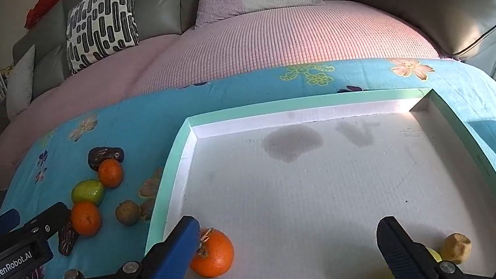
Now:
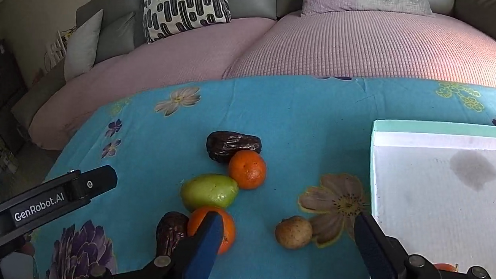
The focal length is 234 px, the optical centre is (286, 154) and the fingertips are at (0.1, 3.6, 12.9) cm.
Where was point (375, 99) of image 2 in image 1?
[216, 97]
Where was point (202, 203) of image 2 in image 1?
[78, 200]
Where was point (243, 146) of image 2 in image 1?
[107, 156]
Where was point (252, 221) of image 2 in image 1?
[110, 209]
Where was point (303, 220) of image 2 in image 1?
[129, 202]
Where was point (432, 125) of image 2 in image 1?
[244, 109]
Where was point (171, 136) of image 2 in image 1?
[76, 157]
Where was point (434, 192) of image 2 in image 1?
[238, 169]
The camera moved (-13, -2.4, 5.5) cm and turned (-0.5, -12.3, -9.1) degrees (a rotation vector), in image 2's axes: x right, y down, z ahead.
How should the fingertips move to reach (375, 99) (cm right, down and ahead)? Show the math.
Match in image 1: (216, 97)
Lens distortion: too large to triangulate
Depth ~ 27.5 cm
Right of the camera ~ 11.3 cm
Down from the camera ~ -7.0 cm
From the fingertips = (right, down, depth) - fingertips = (11.3, -7.0, 27.5) - (0.1, 3.6, 12.9) = (11.2, -10.6, 14.6) cm
Between the fingers? no
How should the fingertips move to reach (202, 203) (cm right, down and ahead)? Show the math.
Match in image 1: (78, 200)
Lens distortion: too large to triangulate
Depth ~ 18.3 cm
Right of the camera ~ -7.0 cm
Down from the camera ~ 4.1 cm
From the fingertips = (right, down, depth) - fingertips = (-7.0, 4.1, 18.3) - (0.1, 3.6, 12.9) = (-7.1, 0.5, 5.4) cm
Between the fingers? no
